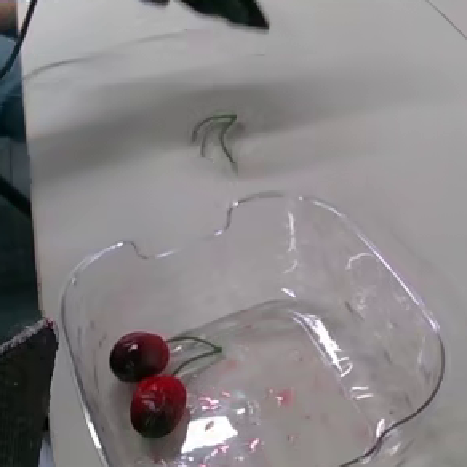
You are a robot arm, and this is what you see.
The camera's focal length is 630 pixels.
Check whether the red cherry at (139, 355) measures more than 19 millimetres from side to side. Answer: yes
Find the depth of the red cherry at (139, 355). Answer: The camera sees the red cherry at (139, 355) at a depth of 33.5 centimetres.
